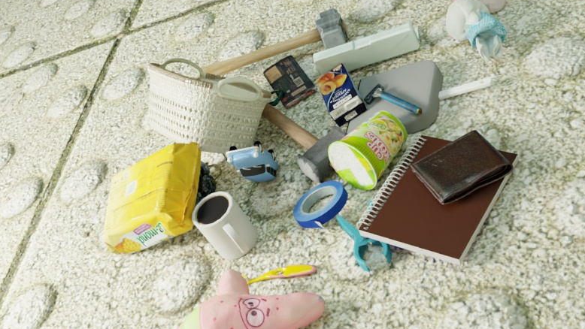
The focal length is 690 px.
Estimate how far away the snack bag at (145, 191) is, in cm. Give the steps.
Edge pixels: (196, 143), (111, 250)
Real span across the line of sight ≈ 23.9 cm
Span in pixels = sqrt((196 - 111)^2 + (250 - 143)^2) = 137 px
Distance = focal length * real span / span in pixels = 690 * 23.9 / 137 = 120.4 cm
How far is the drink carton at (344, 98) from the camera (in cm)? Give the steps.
Edge pixels: (326, 72), (352, 120)
Real span across the line of sight ≈ 10.0 cm
Span in pixels = sqrt((352 - 326)^2 + (120 - 72)^2) = 55 px
Distance = focal length * real span / span in pixels = 690 * 10.0 / 55 = 125.5 cm
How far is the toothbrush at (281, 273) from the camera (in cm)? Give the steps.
Edge pixels: (247, 280), (316, 269)
Real span across the line of sight ≈ 10.9 cm
Span in pixels = sqrt((316 - 247)^2 + (280 - 269)^2) = 70 px
Distance = focal length * real span / span in pixels = 690 * 10.9 / 70 = 107.4 cm
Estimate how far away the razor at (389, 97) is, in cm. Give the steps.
Edge pixels: (364, 97), (421, 109)
Real span across the line of sight ≈ 10.1 cm
Span in pixels = sqrt((421 - 364)^2 + (109 - 97)^2) = 58 px
Distance = focal length * real span / span in pixels = 690 * 10.1 / 58 = 120.2 cm
